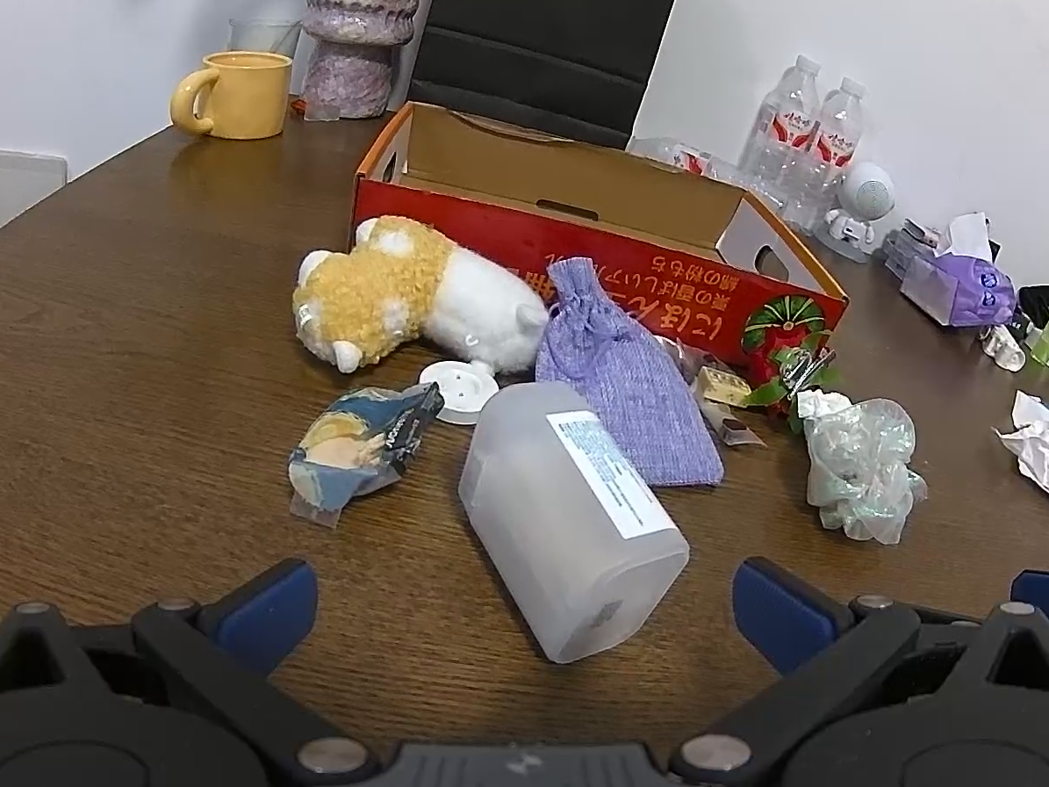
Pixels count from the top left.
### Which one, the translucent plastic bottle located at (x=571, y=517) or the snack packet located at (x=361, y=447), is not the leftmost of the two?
The translucent plastic bottle

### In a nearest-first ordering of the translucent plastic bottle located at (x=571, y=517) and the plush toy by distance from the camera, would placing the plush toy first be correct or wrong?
Wrong

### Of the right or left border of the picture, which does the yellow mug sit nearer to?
Left

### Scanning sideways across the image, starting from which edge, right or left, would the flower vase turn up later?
Right

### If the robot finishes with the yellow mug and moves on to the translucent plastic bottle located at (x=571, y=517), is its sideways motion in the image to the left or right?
Right

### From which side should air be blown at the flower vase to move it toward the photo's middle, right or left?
Left

